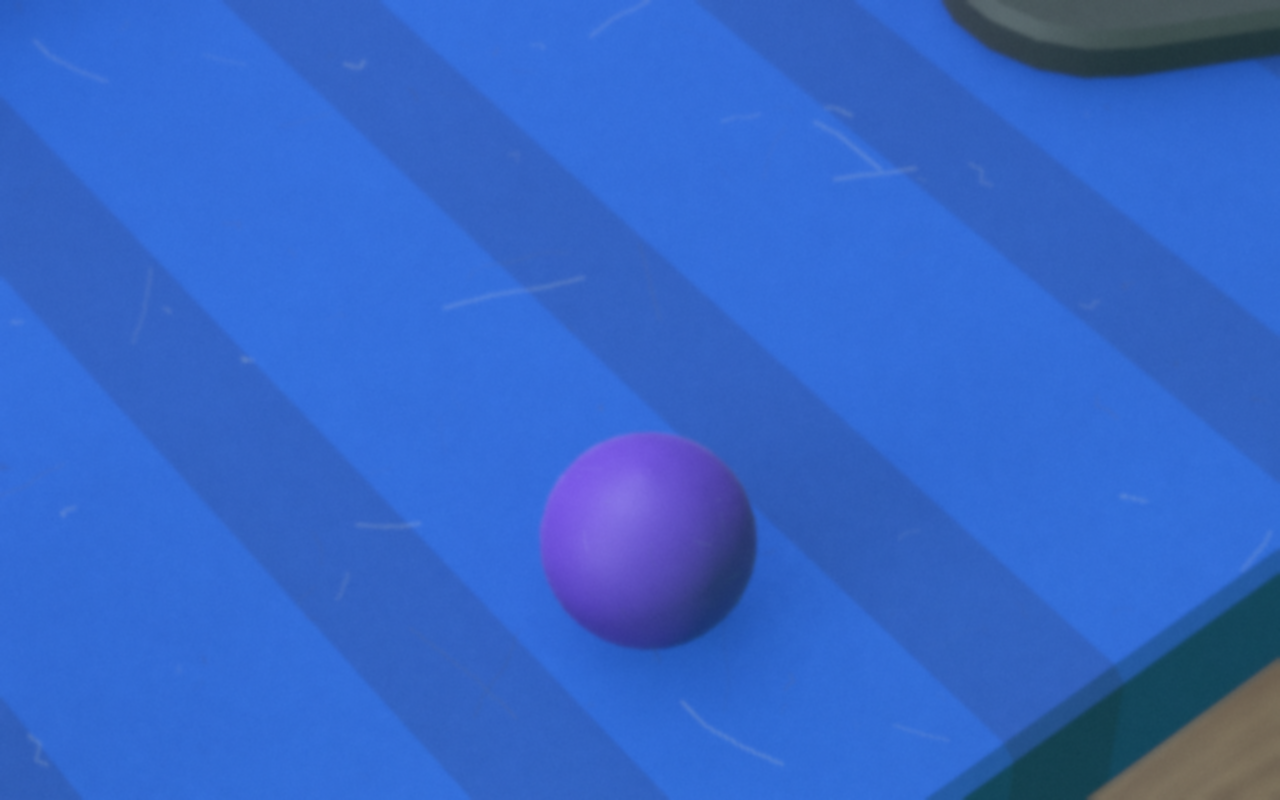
Can you tell how far the surface at x=169, y=105 is from the camera? Give it in millimetres. Answer in a sentence.
=> The camera sees the surface at x=169, y=105 at a depth of 465 mm.
Quick check: how far is the surface at x=845, y=243 from the surface at x=643, y=577? Give it in millimetres. Answer in a sentence.
=> The distance separating the surface at x=845, y=243 and the surface at x=643, y=577 is roughly 85 mm.
Could you estimate how far the ball at x=648, y=541 is from the camera? Give it in millimetres. Answer in a sentence.
=> The camera's distance to the ball at x=648, y=541 comes out to 376 mm.
What distance separates the ball at x=648, y=541 from the surface at x=1131, y=348? Give it in millimetres. Answer in a sentence.
=> The actual distance between the ball at x=648, y=541 and the surface at x=1131, y=348 is close to 89 mm.
Estimate the camera's range to the surface at x=95, y=78. Give it in millimetres. Answer in a sentence.
=> In this image, the depth of the surface at x=95, y=78 is roughly 469 mm.
Estimate the camera's range to the surface at x=1131, y=348. Give it in millimetres. Answer in a sentence.
=> Judging by eye, the surface at x=1131, y=348 is 428 mm from the camera.
